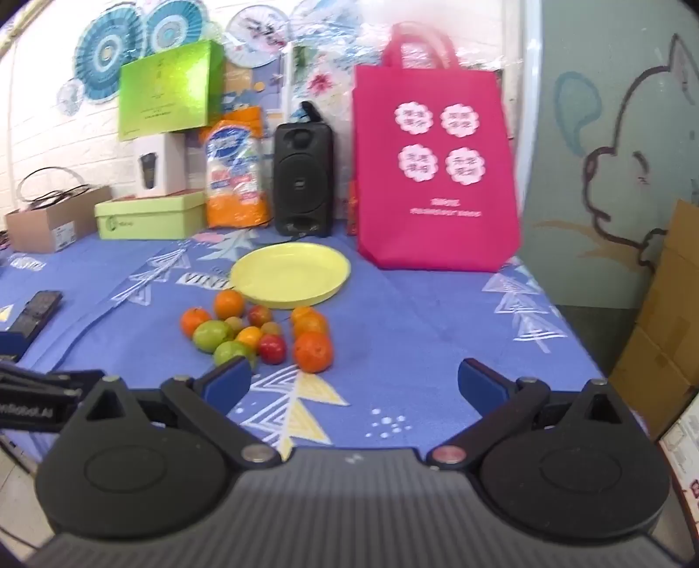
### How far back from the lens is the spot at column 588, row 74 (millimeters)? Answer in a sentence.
The spot at column 588, row 74 appears at a camera distance of 532 mm.

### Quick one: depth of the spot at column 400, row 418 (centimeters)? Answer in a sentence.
The distance from the camera to the spot at column 400, row 418 is 26.7 cm.

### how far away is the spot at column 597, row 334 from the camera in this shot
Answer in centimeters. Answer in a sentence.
Looking through the camera, the spot at column 597, row 334 is about 87.2 cm away.

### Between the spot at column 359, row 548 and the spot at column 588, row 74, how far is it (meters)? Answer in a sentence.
The distance from the spot at column 588, row 74 to the spot at column 359, row 548 is 0.960 m.

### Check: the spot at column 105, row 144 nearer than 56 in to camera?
Yes.

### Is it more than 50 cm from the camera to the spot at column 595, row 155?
Yes.

